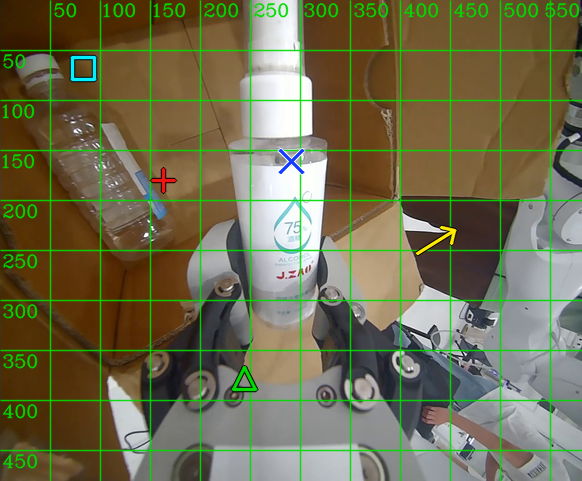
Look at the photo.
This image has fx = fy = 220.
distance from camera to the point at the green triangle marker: 61 mm.
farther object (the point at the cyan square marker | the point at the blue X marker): The point at the cyan square marker.
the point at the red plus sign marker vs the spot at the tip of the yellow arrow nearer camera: The point at the red plus sign marker.
